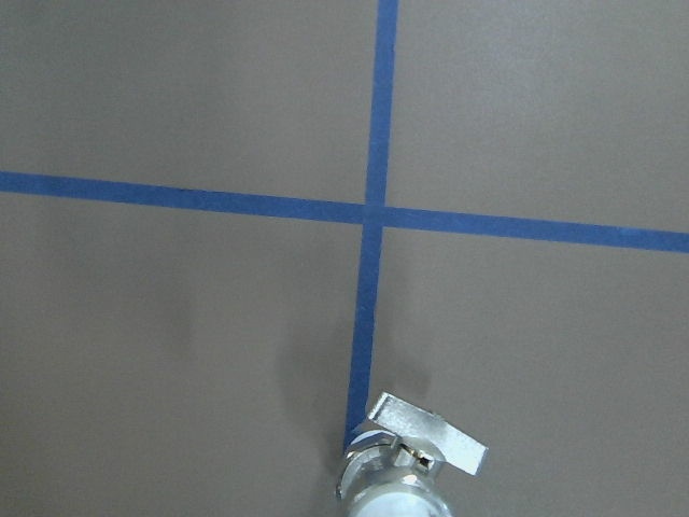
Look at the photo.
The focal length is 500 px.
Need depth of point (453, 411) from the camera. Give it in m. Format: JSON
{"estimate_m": 0.257}
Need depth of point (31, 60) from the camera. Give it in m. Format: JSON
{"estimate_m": 0.260}
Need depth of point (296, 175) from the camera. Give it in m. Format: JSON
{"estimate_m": 0.258}
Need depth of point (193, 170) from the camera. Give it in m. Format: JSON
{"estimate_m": 0.258}
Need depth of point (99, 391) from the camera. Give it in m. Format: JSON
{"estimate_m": 0.257}
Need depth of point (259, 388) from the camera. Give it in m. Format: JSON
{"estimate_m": 0.256}
